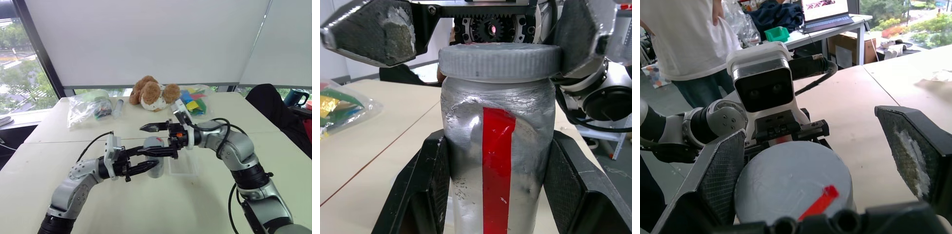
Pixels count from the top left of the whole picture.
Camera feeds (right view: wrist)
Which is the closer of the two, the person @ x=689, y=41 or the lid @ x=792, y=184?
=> The lid, I think.
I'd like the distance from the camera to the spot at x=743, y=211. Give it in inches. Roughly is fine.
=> Maybe 3 inches.
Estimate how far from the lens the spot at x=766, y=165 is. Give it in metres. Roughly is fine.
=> 0.08 metres or so.
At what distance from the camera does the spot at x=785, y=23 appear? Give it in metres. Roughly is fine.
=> Roughly 1.42 metres.
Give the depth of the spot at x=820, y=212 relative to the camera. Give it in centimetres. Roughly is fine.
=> 7 centimetres.
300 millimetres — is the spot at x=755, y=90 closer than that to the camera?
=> yes
